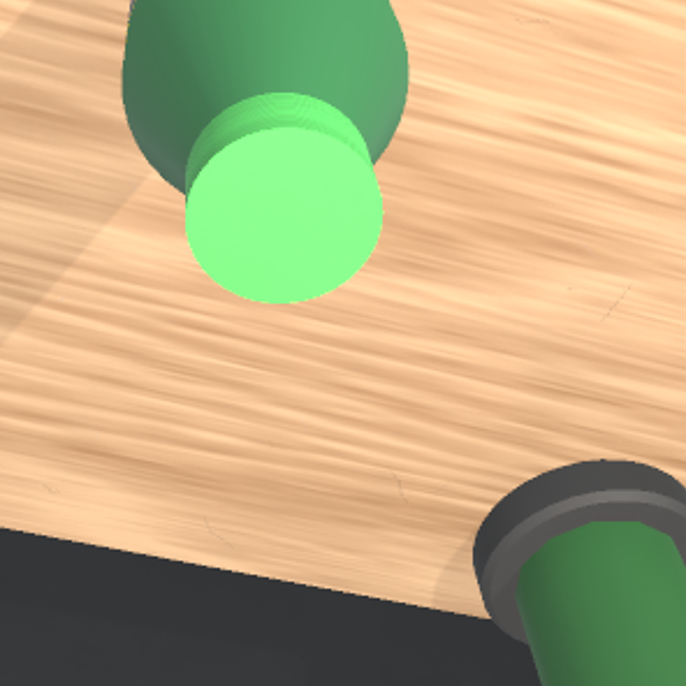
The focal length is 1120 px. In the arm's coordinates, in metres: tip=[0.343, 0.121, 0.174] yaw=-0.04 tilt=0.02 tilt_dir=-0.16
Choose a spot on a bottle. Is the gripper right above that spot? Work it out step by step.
Bottle: pixel (263, 59)
Going straight down, the gripper lands at: (199, 237)
Gap right in the picture ≈ 0.010 m
Gap up in the picture ≈ 0.018 m
Picture right, in the arm's axes = (cos(yaw), sin(yaw)) = (cos(-0.04), sin(-0.04)) = (0.999, -0.040)
Picture up, in the arm's axes = (-sin(yaw), cos(yaw)) = (0.040, 0.999)
Move = gap right · picture right + gap up · picture up = 0.010 · (0.999, -0.040) + 0.018 · (0.040, 0.999) = (0.011, 0.018) m
New position = tip + move = (0.343, 0.121) + (0.011, 0.018) = (0.354, 0.139) m
Distance to move = √(0.011² + 0.018²) = 0.021 m
Lined up (within 0.02 m)? 0.021 ≥ 0.02, so no
